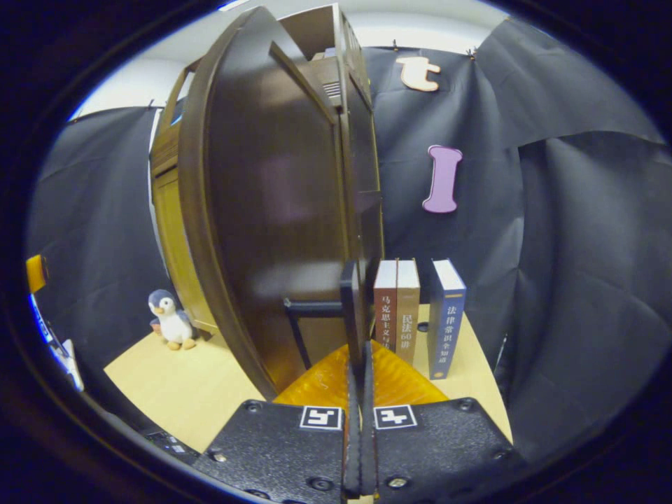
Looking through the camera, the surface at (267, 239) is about 116 mm away.
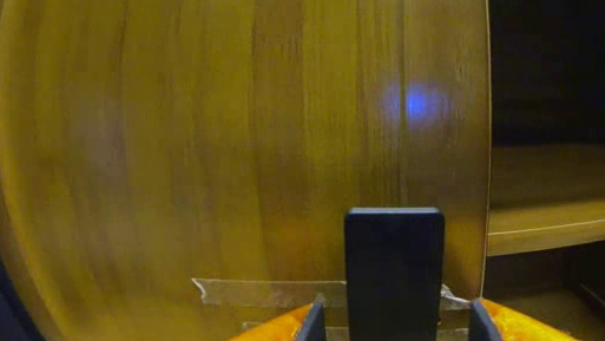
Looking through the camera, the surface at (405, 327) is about 120 mm away.
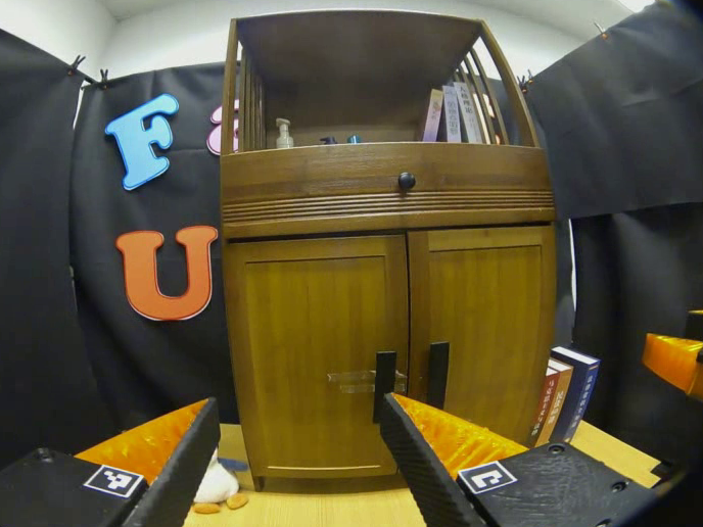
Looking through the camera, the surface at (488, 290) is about 476 mm away.
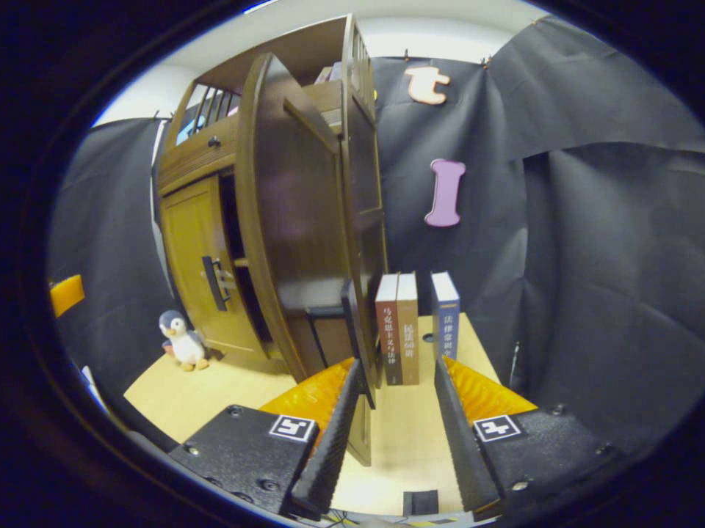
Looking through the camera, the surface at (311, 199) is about 167 mm away.
